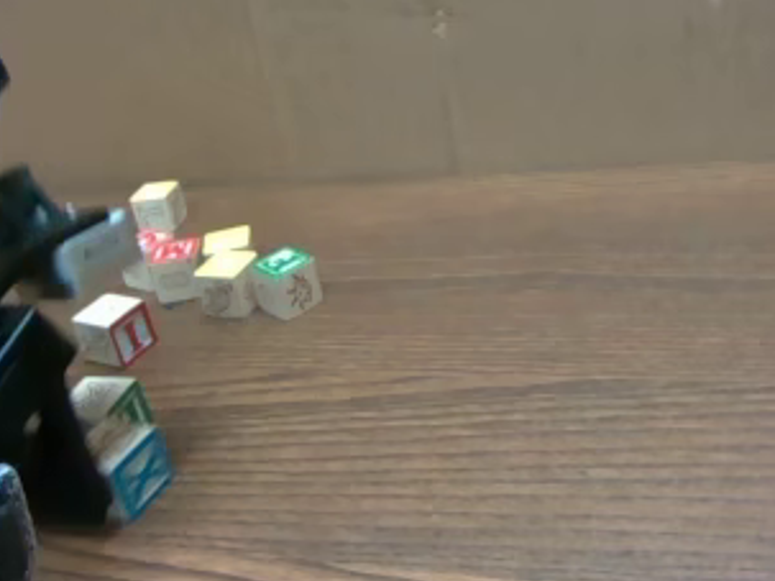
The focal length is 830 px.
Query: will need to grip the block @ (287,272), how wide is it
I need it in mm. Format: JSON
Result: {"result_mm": 38}
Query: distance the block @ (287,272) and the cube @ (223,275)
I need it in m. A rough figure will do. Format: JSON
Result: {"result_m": 0.04}
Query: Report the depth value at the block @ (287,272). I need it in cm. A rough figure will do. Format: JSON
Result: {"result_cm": 49}
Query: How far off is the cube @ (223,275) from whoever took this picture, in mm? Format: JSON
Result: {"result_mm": 498}
